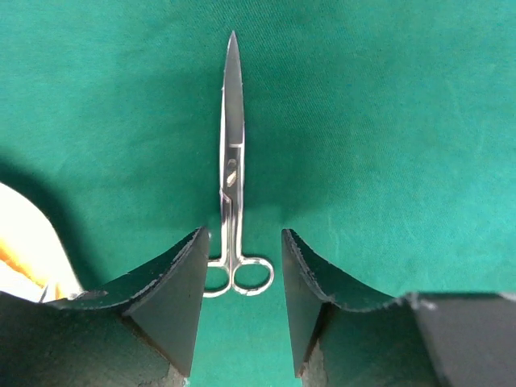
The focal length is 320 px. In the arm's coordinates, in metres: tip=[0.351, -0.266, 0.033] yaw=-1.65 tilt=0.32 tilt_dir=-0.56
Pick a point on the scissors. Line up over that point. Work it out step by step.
Scissors: at (231, 260)
Spot straight below the gripper: (243, 221)
Offset right in the picture ≈ -0.007 m
Offset up in the picture ≈ -0.026 m
Picture right, in the arm's axes = (cos(yaw), sin(yaw)) = (cos(-1.65), sin(-1.65)) = (-0.079, -0.997)
Picture up, in the arm's axes = (-sin(yaw), cos(yaw)) = (0.997, -0.079)
Move = offset right × picture right + offset up × picture up = -0.007 × (-0.079, -0.997) + (-0.026) × (0.997, -0.079) = (-0.025, 0.009) m
Target = tip + move = (0.351, -0.266) + (-0.025, 0.009) = (0.326, -0.257) m
Length of the move = √((-0.025)² + 0.009²) = 0.027 m
Lined up already (within 0.02 m)? 0.027 ≥ 0.02, so no
